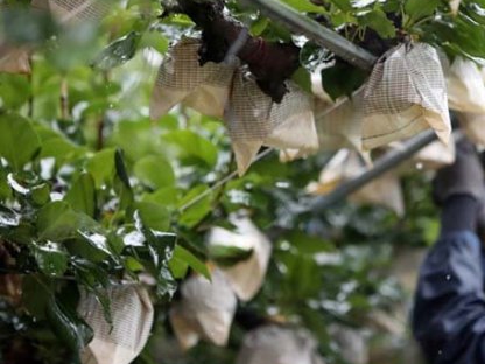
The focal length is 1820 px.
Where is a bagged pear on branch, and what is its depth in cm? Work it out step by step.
Pixel: (405, 97)
Endpoints: (381, 146), (429, 46)
Apparent size = √((429 - 381)² + (146 - 46)²) = 111 px
True size ≈ 17.3 cm
Distance from the camera = focal length × true size / apparent size = 1820 × 17.3 / 111 = 283.7 cm
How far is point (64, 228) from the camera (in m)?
2.839
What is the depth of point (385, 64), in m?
2.856
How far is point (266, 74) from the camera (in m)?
2.902
